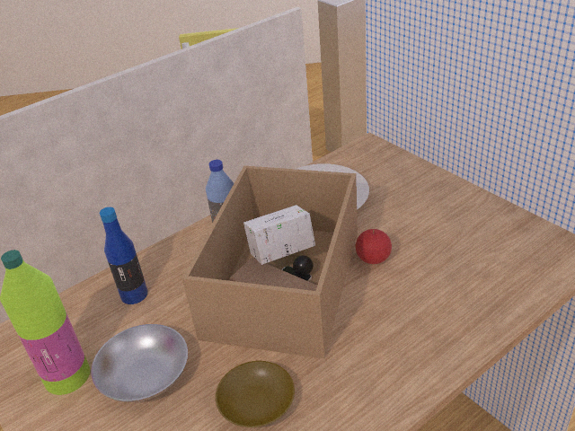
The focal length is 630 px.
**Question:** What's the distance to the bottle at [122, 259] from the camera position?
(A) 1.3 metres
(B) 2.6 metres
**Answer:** (A) 1.3 metres

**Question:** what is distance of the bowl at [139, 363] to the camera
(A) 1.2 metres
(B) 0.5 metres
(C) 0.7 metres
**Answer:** (A) 1.2 metres

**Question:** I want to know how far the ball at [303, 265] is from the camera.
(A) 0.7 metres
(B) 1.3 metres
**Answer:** (B) 1.3 metres

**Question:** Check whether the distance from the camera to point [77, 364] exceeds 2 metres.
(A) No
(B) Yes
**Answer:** (A) No

